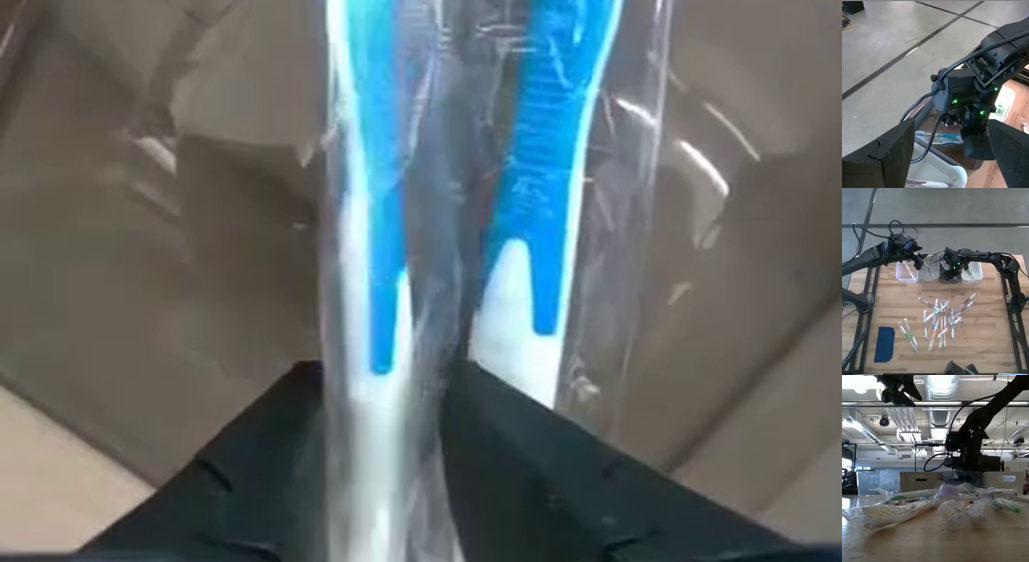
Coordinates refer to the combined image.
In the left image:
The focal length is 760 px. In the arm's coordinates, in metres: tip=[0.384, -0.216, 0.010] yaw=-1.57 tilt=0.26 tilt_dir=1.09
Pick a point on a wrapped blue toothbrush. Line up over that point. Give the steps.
Wrapped blue toothbrush: pixel (366, 134)
Spot straight below the gripper: (399, 398)
Offset right in the picture ≈ -0.004 m
Offset up in the picture ≈ 0.037 m
Picture right, in the arm's axes = (cos(yaw), sin(yaw)) = (cos(-1.57), sin(-1.57)) = (0.001, -1.000)
Picture up, in the arm's axes = (-sin(yaw), cos(yaw)) = (1.000, 0.001)
Move = offset right × picture right + offset up × picture up = -0.004 × (0.001, -1.000) + 0.037 × (1.000, 0.001) = (0.037, 0.004) m
Goal = tip + move = (0.384, -0.216) + (0.037, 0.004) = (0.421, -0.212) m
Distance to move = √(0.037² + 0.004²) = 0.037 m
Already lined up (within 0.02 m)? 0.037 ≥ 0.02, so no
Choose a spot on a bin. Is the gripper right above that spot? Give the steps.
Bin: pixel (88, 301)
Spot straight below the gripper: (399, 398)
Offset right in the picture ≈ -0.054 m
Offset up in the picture ≈ 0.008 m
Picture right, in the arm's axes = (cos(yaw), sin(yaw)) = (cos(-1.57), sin(-1.57)) = (0.001, -1.000)
Picture up, in the arm's axes = (-sin(yaw), cos(yaw)) = (1.000, 0.001)
Move = offset right × picture right + offset up × picture up = -0.054 × (0.001, -1.000) + 0.008 × (1.000, 0.001) = (0.008, 0.054) m
Goal = tip + move = (0.384, -0.216) + (0.008, 0.054) = (0.392, -0.162) m
Distance to move = √(0.008² + 0.054²) = 0.055 m
Lined up (within 0.02 m)? 0.055 ≥ 0.02, so no
